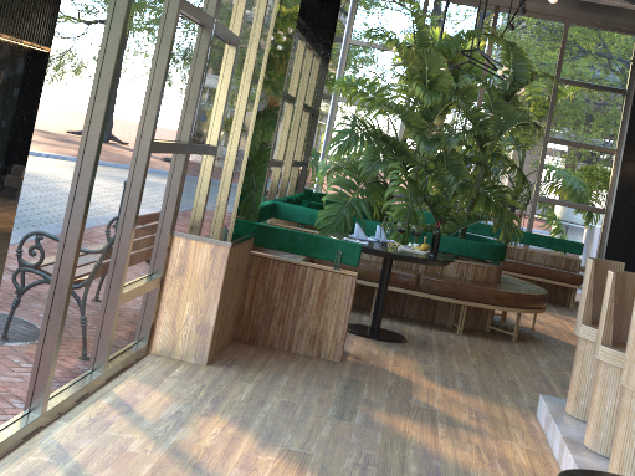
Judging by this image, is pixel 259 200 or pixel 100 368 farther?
pixel 259 200

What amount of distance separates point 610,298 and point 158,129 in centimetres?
272

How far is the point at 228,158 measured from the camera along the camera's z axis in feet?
23.1

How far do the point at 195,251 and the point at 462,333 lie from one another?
13.7 ft

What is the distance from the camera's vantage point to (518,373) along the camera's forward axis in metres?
9.08

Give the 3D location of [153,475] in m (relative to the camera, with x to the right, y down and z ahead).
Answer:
(-0.69, 0.99, 4.89)

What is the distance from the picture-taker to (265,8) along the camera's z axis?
6.94 m

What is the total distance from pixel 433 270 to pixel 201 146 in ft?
14.2

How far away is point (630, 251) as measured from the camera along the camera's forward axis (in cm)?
1471

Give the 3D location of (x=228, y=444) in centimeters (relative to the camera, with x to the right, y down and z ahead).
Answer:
(-43, 98, 555)

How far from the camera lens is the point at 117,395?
19.7 ft

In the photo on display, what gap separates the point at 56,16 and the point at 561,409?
5037mm

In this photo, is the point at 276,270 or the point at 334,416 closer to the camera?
the point at 334,416

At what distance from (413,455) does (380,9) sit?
9963mm

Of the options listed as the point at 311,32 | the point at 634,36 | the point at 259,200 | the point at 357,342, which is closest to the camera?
the point at 259,200

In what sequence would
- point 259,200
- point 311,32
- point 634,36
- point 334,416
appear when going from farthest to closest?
point 634,36
point 311,32
point 259,200
point 334,416

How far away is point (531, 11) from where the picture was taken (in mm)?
14765

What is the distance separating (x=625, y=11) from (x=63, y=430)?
11454 millimetres

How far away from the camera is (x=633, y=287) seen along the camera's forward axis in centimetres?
649

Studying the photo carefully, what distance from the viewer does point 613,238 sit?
14718 mm

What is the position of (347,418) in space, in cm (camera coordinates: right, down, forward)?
(17, 101, 653)

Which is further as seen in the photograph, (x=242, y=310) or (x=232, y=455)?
(x=242, y=310)

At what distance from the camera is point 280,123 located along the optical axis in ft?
36.1
